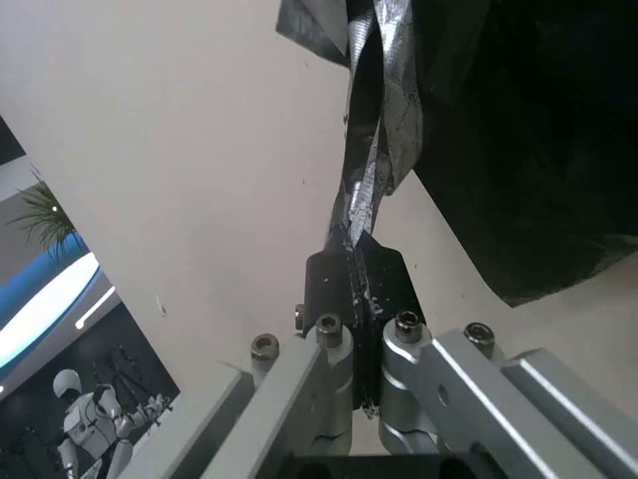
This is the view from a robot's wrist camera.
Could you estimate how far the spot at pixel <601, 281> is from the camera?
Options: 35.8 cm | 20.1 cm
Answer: 35.8 cm
